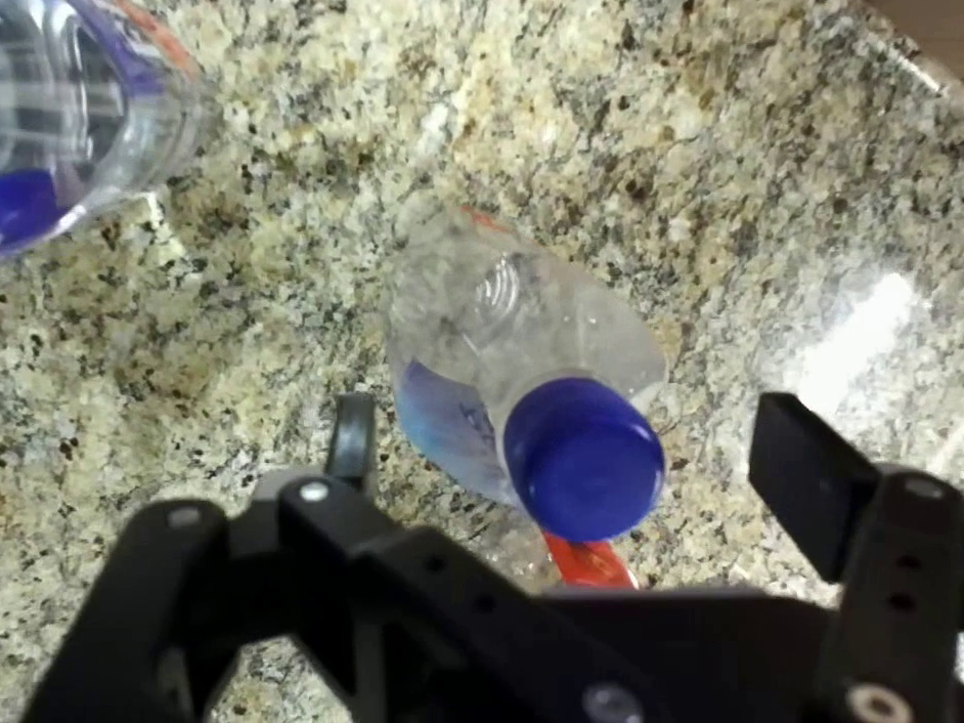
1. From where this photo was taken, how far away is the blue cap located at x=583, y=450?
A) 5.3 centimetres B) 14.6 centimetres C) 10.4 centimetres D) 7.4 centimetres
B
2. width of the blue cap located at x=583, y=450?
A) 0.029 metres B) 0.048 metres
A
